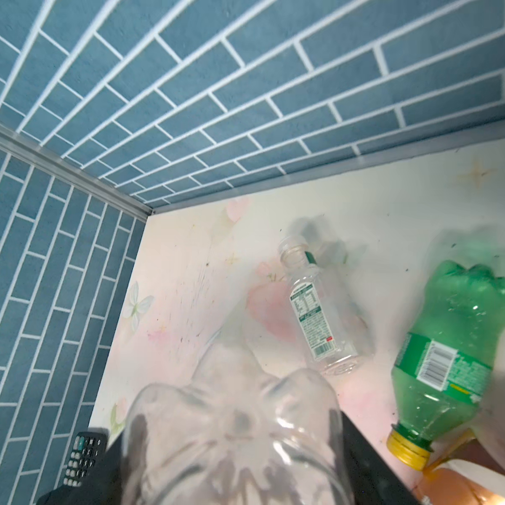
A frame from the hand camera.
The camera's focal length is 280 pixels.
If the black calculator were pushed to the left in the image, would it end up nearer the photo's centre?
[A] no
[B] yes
A
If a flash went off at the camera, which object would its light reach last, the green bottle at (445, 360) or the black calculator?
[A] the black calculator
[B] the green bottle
A
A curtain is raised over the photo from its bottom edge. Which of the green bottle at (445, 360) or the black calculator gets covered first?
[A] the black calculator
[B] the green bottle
A
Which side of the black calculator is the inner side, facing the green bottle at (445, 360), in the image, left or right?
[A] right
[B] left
A
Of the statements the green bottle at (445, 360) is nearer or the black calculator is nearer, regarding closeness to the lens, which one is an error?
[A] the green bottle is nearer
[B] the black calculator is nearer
B
